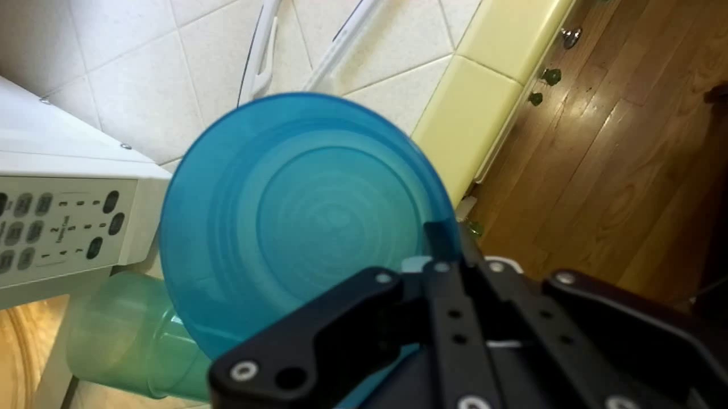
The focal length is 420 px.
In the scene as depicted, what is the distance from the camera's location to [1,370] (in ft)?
1.200

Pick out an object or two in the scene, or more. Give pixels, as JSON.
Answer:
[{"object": "see-through green plastic tumbler", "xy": [128, 336]}, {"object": "round see-through blue plastic bowl", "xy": [325, 211]}]

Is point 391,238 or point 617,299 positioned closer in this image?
point 617,299

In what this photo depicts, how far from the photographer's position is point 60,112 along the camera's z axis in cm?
38.9

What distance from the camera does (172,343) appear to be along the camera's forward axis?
303 millimetres

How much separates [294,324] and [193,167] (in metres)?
0.096

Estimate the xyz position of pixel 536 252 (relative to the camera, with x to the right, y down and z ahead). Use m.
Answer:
(0.473, 0.130, 1.164)

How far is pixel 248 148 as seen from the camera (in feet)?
0.553

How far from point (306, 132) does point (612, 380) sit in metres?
0.131

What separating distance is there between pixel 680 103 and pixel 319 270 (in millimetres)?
1234

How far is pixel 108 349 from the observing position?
30.2 centimetres

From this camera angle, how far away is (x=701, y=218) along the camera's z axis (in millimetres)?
1057

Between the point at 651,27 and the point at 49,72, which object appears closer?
the point at 49,72

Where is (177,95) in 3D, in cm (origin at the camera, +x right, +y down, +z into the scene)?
(-16.7, -9.7, 36.7)

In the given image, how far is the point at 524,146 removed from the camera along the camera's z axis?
1165 mm

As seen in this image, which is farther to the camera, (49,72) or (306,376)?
(49,72)

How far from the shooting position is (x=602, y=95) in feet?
3.644

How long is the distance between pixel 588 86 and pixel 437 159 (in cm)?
101.6
